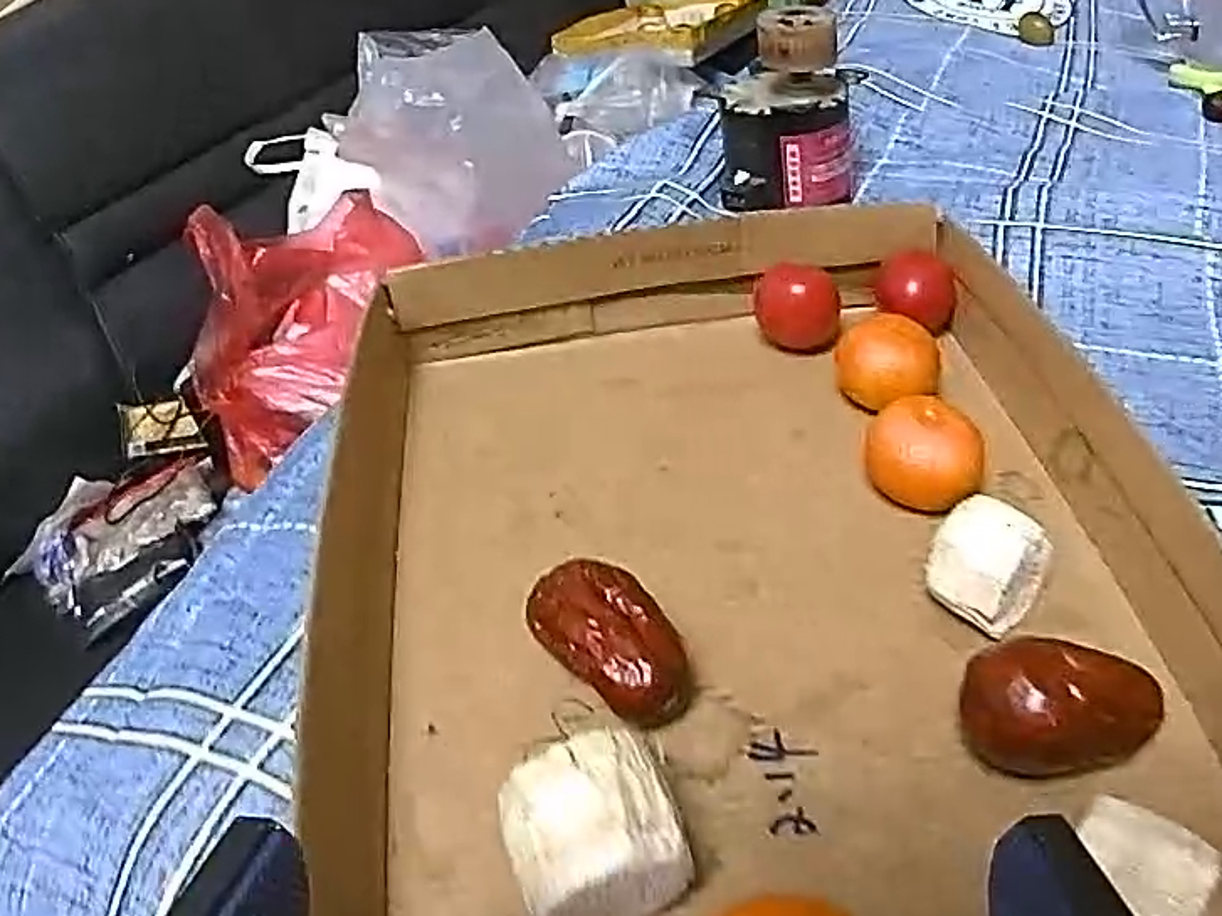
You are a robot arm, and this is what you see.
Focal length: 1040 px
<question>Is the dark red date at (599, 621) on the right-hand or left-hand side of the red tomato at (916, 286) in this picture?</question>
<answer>Left</answer>
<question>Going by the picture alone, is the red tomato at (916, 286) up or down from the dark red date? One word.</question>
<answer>Up</answer>
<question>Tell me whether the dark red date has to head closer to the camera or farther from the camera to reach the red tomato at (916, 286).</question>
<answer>Farther</answer>
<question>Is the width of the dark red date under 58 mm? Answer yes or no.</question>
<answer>Yes</answer>
